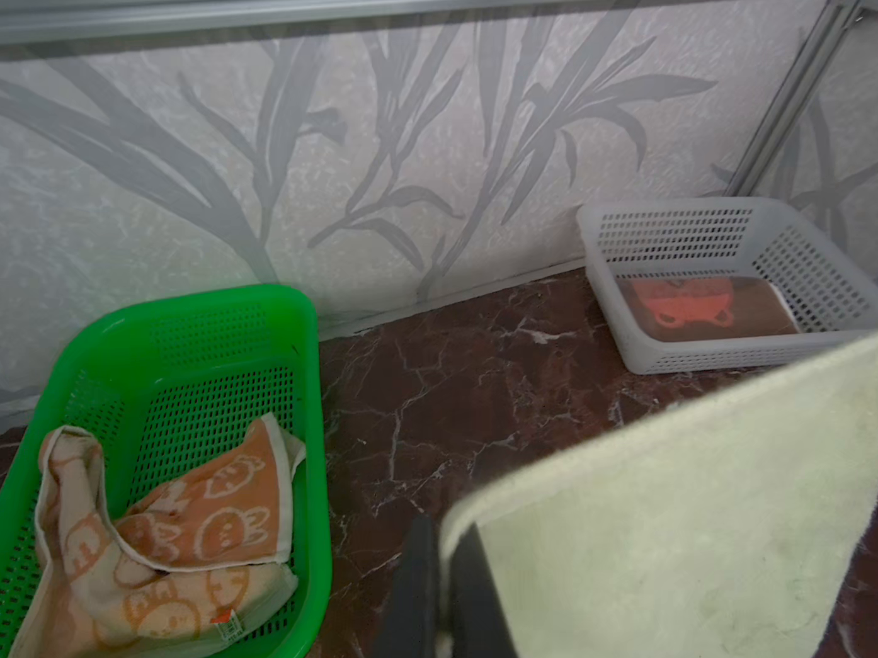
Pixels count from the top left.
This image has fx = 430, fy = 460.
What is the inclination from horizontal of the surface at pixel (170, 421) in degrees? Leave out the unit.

2

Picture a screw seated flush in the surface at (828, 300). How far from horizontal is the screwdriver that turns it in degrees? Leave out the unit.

15

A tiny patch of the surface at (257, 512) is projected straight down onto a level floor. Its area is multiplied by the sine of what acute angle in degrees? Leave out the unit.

69

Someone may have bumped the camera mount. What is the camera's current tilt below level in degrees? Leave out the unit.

51

